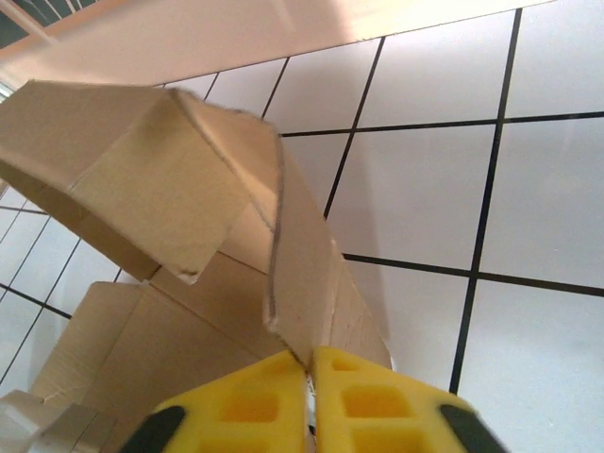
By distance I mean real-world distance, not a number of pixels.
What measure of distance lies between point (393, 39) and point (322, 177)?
0.136 metres

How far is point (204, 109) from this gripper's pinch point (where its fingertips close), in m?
0.082

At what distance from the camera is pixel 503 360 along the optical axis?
0.561 ft

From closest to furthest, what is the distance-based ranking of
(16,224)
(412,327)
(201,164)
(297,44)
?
1. (201,164)
2. (412,327)
3. (297,44)
4. (16,224)

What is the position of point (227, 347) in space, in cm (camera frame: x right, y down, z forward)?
(-4.3, 6.9, 21.8)

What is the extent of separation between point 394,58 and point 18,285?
473 mm

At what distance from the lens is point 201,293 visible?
22.7 cm

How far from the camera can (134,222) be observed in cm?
12.3

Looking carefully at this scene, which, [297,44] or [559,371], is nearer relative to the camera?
[559,371]

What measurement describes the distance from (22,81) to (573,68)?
2.469 ft

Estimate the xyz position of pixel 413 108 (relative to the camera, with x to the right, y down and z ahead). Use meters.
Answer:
(0.079, -0.086, 0.262)

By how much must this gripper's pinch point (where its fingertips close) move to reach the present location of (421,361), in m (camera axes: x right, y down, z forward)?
(0.058, 0.032, 0.094)

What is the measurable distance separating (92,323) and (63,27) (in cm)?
40.1

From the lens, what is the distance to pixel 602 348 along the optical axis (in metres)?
0.156

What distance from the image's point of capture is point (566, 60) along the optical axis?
22.2cm

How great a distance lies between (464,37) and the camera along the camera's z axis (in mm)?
268

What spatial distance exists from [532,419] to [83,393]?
0.776 feet

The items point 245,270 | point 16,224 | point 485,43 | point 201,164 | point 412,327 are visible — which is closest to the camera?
point 201,164

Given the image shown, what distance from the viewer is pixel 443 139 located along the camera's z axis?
0.240m

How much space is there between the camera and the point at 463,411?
2.39 inches

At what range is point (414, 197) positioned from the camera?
0.231 meters

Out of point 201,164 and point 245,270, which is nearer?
point 201,164

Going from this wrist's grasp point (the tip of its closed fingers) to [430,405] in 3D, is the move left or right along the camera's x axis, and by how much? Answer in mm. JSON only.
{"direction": "right", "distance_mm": 20}

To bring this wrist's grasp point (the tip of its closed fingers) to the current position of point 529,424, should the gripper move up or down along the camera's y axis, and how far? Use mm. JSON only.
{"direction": "down", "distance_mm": 48}

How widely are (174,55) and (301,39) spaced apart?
167mm

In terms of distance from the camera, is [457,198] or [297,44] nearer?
[457,198]

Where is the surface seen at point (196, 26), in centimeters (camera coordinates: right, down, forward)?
(-10.6, -20.5, 37.2)
